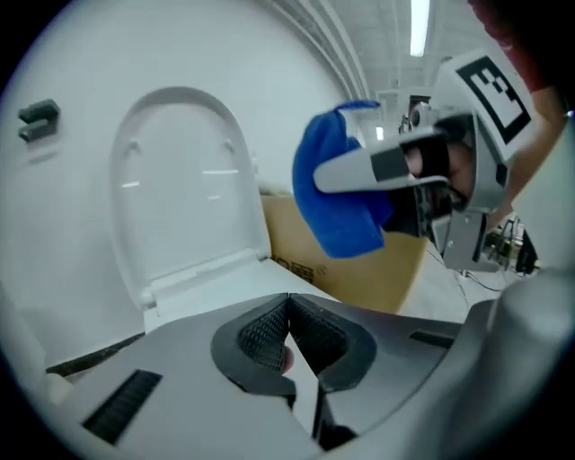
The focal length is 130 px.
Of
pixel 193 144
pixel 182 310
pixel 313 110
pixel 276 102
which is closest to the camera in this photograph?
pixel 182 310

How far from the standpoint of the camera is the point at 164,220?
267 mm

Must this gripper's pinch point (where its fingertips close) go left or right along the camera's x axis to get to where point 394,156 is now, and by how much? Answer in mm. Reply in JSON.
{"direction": "right", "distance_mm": 66}

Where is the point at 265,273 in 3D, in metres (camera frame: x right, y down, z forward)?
(-0.066, 0.134, 0.372)

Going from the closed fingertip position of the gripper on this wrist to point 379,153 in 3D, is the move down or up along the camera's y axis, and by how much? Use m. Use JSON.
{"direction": "up", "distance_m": 0.106}

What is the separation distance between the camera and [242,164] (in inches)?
15.48

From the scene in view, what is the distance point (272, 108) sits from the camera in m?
0.877

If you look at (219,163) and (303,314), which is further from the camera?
(219,163)

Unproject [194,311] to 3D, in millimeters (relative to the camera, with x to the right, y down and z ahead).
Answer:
(-207, 186, 232)

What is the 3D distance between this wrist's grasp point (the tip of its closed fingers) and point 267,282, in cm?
25.8

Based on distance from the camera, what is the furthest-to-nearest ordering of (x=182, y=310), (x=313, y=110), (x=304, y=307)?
1. (x=313, y=110)
2. (x=182, y=310)
3. (x=304, y=307)

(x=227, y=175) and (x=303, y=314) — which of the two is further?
(x=227, y=175)

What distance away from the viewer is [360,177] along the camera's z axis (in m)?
0.093

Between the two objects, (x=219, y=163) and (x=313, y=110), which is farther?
(x=313, y=110)

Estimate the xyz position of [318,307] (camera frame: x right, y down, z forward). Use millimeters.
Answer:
(19, 52, 79)

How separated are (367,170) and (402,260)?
27.2cm

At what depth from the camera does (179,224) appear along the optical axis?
0.967 ft

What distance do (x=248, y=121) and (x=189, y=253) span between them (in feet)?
2.915

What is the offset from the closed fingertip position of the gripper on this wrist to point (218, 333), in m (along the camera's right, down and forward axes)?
(-0.042, -0.002, -0.059)

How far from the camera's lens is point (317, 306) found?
0.080 meters

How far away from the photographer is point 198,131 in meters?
0.299

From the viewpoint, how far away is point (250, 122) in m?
0.756

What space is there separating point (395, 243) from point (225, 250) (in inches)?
17.62

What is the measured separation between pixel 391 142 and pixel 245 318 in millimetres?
148

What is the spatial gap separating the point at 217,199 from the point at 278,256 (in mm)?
272

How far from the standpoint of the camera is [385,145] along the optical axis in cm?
7.4
